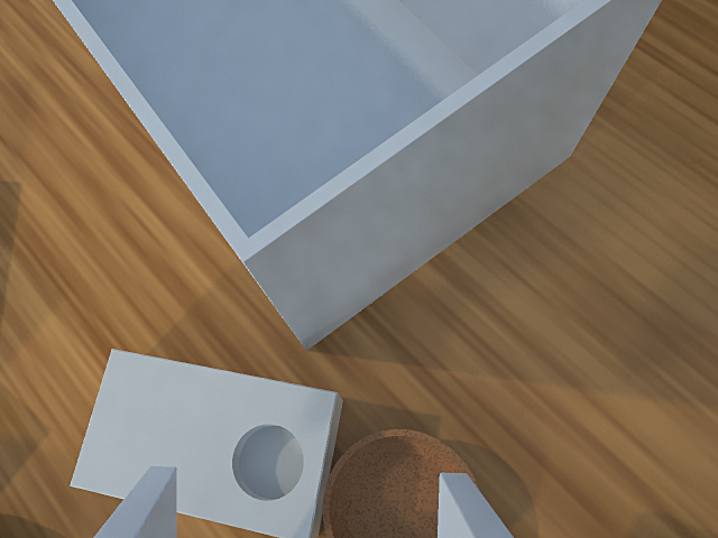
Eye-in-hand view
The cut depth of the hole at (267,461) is 0.01 m.
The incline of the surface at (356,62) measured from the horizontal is 0°.
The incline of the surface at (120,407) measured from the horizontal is 0°.
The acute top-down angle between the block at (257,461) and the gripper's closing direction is 11°.
